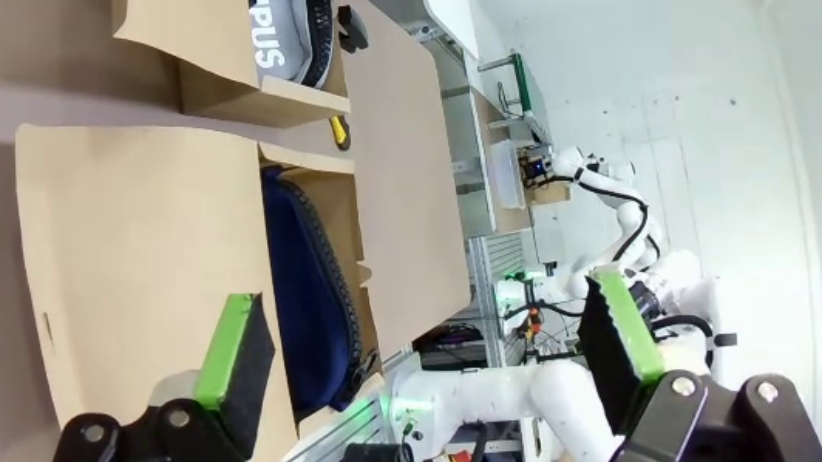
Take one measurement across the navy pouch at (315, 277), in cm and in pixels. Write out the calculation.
Real size: about 20.2 cm
Edge pixels: (301, 188), (338, 409)
Size in pixels = sqrt((338 - 301)^2 + (409 - 188)^2) = 224 px
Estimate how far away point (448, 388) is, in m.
1.048
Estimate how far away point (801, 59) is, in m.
2.696
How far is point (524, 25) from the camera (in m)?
3.662
